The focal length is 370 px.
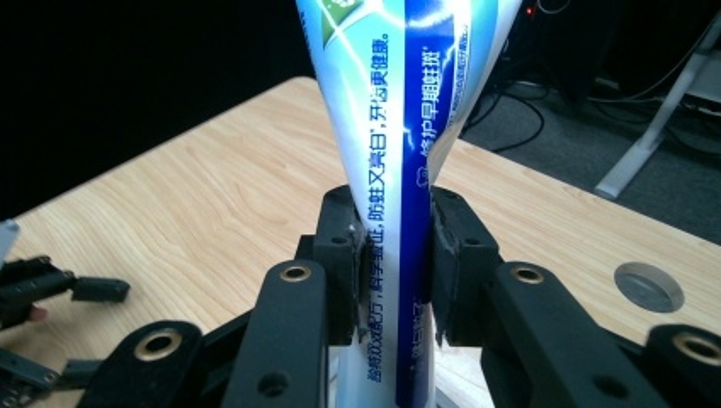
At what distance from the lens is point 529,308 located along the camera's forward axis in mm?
62

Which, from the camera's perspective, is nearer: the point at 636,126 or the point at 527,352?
the point at 527,352

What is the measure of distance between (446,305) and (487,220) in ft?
1.027

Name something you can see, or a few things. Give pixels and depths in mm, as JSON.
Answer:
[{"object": "tube", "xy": [400, 170], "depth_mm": 83}, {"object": "round metal grommet", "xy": [648, 286], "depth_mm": 311}]

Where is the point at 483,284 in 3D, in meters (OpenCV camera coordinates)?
(0.026, 0.016, 0.076)

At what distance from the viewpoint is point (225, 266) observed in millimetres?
349

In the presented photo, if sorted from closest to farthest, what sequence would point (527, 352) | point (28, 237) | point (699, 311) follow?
point (527, 352)
point (699, 311)
point (28, 237)

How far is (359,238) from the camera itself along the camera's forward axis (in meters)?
0.085

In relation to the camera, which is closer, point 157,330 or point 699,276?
point 157,330

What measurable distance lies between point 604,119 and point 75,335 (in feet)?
6.198

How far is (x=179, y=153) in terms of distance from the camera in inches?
18.92

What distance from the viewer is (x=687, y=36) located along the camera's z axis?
4.515 feet

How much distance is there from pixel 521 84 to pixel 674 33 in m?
0.584

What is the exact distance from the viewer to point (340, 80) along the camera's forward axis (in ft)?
0.263

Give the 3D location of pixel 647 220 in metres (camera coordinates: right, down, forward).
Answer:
(0.284, 0.015, 0.361)

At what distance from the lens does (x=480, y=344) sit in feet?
0.265

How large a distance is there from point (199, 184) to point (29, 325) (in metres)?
0.199

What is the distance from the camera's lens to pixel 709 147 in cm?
144.4
